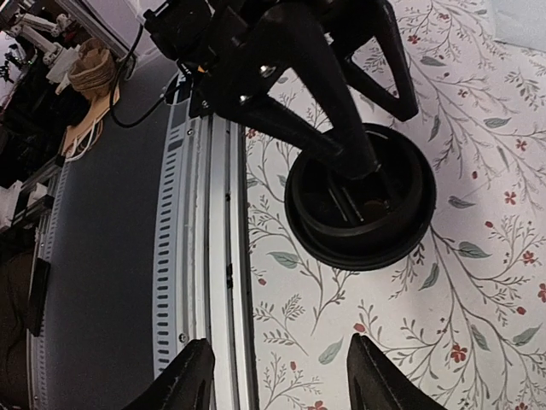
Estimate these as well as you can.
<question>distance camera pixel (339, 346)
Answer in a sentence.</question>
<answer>From where the picture was taken, pixel (339, 346) is about 0.229 meters away.</answer>
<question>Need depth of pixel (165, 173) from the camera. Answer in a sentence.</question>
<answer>The distance between the lens and pixel (165, 173) is 0.394 meters.</answer>
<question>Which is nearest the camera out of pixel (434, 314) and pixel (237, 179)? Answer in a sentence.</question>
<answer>Of pixel (434, 314) and pixel (237, 179), the shallower in depth is pixel (434, 314).</answer>
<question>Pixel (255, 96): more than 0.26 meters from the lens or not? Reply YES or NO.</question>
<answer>NO.</answer>
